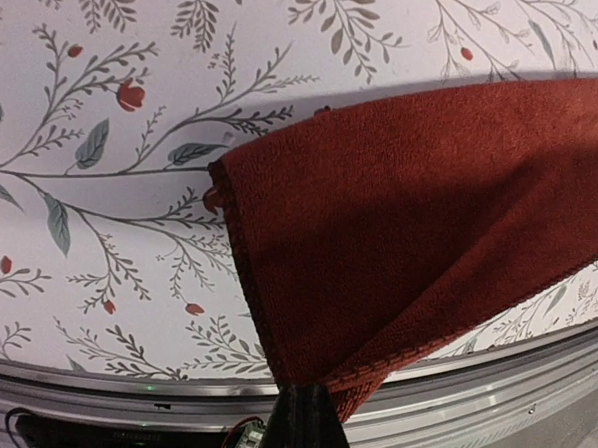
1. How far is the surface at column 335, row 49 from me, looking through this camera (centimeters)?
I'd estimate 12.7 cm.
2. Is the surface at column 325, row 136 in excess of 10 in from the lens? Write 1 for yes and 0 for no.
0
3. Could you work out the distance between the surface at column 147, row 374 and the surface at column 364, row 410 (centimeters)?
I get 15.0 cm.
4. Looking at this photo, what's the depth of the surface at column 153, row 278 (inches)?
Its depth is about 5.8 in.
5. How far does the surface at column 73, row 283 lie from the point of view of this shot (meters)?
Around 0.139 m.
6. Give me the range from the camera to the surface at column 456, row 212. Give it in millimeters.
Depth: 150 mm.
